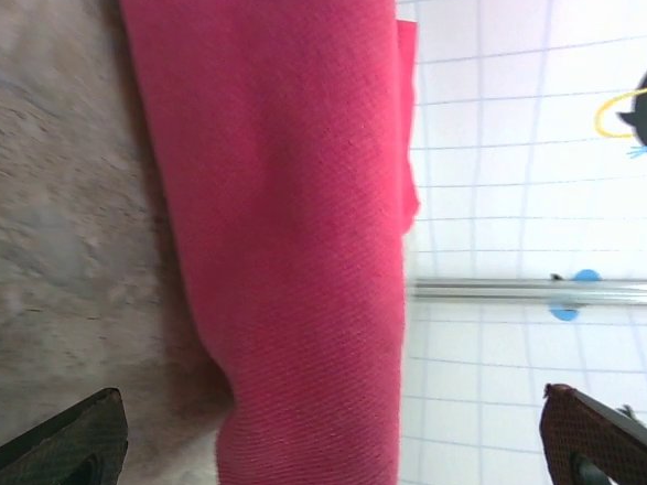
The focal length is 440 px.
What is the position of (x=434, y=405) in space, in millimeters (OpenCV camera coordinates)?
(184, 269, 706)

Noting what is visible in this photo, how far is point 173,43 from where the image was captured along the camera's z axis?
11.4 centimetres

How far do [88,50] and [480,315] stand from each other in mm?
813

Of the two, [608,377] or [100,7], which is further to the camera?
[608,377]

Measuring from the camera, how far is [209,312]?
0.126 m

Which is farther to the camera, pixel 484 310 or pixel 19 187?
pixel 484 310

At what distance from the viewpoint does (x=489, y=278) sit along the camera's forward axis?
836 mm

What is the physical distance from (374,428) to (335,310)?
3.5 cm

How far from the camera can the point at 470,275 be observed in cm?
84.4

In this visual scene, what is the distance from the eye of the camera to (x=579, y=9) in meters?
0.509

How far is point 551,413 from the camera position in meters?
0.089

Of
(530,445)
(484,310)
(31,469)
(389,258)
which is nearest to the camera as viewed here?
(31,469)

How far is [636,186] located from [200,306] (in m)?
0.725

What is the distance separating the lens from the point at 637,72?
1.764ft

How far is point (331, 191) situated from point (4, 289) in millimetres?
76

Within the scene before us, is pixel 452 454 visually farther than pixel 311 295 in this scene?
Yes

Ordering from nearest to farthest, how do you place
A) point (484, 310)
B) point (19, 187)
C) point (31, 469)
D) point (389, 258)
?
point (31, 469) → point (19, 187) → point (389, 258) → point (484, 310)

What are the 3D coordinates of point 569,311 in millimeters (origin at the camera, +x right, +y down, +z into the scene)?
(450, 126, 781)

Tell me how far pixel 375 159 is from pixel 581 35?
56.1cm

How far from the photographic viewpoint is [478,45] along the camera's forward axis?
561mm

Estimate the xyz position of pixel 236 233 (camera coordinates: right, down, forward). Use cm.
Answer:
(-2.4, -0.3, 12.1)

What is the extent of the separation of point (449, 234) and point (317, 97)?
28.24 inches

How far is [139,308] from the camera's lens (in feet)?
0.427
